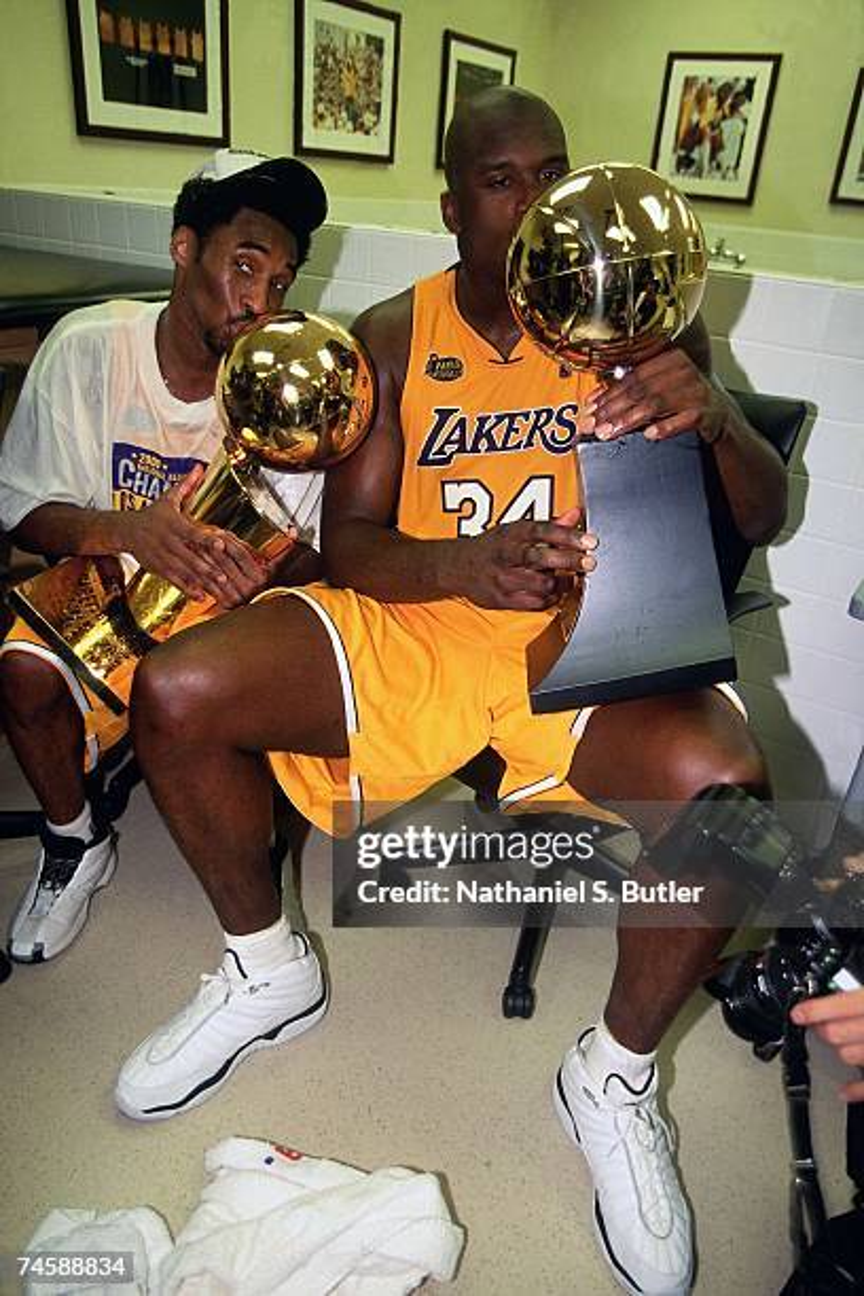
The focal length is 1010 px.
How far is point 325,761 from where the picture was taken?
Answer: Estimated at 4.4 feet.
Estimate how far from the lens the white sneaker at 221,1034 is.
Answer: Somewhere near 4.5 feet.
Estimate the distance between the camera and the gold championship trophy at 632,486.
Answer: 3.7 feet, roughly.
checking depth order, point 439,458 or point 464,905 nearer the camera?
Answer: Should be point 439,458.
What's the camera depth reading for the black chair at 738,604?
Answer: The camera is 4.4 feet from the black chair at 738,604.
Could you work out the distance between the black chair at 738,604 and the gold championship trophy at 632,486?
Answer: It's about 1.0 feet.
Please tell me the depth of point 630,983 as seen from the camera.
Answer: Looks like 4.1 feet.
